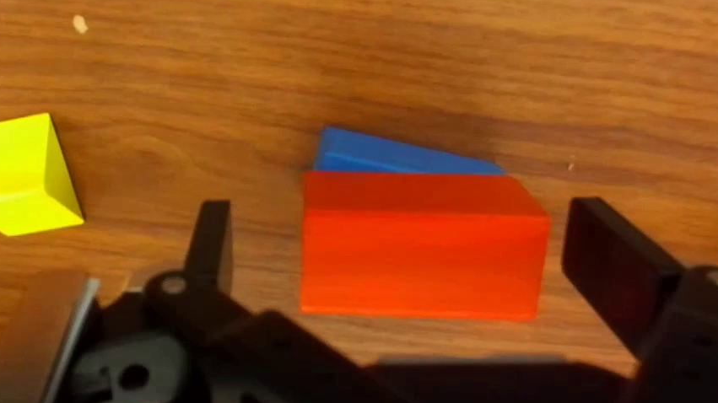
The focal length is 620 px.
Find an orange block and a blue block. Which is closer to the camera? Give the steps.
Orange block: pixel (423, 244), depth ≈ 15.4 cm
Blue block: pixel (352, 151), depth ≈ 19.5 cm
Depths: 15.4 < 19.5
Answer: orange block
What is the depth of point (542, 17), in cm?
19.9
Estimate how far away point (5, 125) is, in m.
0.209
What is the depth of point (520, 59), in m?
0.203
